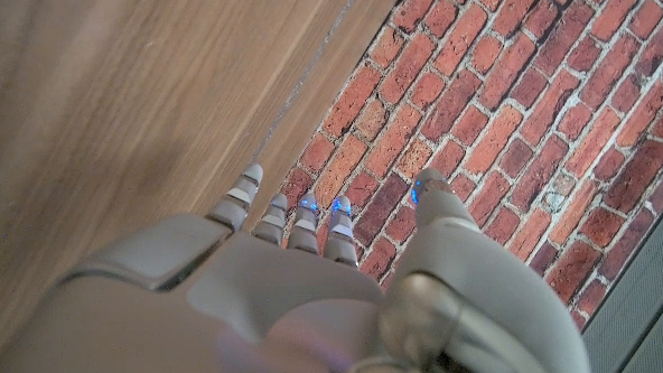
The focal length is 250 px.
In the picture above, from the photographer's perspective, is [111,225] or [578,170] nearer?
[111,225]

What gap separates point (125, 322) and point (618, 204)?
0.954 metres

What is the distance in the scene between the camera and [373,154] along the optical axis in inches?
24.88

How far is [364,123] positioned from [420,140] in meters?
0.146

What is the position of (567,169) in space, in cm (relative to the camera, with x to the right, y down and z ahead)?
(59.3, -3.9, 63.5)

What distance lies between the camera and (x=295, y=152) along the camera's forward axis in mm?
574

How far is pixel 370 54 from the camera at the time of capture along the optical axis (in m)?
0.631

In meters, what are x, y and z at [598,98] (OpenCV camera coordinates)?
(0.665, -0.203, 0.633)

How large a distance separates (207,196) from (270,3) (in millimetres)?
212

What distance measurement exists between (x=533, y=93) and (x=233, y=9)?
734 mm

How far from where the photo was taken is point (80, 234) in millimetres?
172

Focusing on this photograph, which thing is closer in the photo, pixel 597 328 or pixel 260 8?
pixel 260 8

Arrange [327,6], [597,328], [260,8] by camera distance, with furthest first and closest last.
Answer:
1. [597,328]
2. [327,6]
3. [260,8]

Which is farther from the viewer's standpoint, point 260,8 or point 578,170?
point 578,170

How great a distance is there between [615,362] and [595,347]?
87 mm

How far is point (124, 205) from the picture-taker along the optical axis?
19.5cm

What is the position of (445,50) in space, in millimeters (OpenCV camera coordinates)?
(283, -311, 629)

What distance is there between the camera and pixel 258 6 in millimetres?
204

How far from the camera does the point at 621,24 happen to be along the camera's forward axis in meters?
0.631

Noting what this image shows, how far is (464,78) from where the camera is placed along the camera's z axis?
629 millimetres

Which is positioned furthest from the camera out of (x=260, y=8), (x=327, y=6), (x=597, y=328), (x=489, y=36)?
(x=597, y=328)

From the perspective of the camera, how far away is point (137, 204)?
0.679 ft

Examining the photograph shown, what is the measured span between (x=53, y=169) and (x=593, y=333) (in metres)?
1.722
